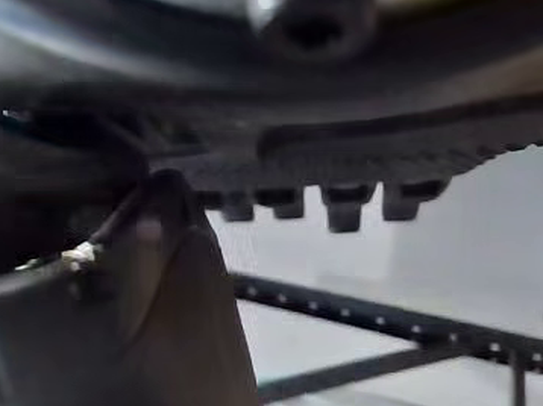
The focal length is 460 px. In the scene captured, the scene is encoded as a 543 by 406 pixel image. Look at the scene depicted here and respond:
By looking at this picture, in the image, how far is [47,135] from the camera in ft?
0.209

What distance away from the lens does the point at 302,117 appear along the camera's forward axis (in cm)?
6.3

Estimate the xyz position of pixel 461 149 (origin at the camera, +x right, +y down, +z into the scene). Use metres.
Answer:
(0.029, -0.008, 0.073)

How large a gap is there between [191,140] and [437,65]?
0.035 meters

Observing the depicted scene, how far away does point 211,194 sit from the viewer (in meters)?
0.092

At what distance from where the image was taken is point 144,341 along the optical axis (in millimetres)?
60

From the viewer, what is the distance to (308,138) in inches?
2.81

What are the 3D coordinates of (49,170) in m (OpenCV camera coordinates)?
(-0.031, -0.004, 0.064)

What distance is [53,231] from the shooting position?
0.066 meters

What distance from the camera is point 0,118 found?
0.064 m

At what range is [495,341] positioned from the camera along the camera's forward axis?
63.6cm

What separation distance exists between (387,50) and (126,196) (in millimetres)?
39

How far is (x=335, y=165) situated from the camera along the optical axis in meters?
0.077

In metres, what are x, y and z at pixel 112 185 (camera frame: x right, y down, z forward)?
(-0.023, -0.002, 0.066)

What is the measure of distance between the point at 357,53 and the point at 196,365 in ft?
0.161

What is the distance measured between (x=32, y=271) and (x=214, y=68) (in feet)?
0.106

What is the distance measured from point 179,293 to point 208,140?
0.023 metres
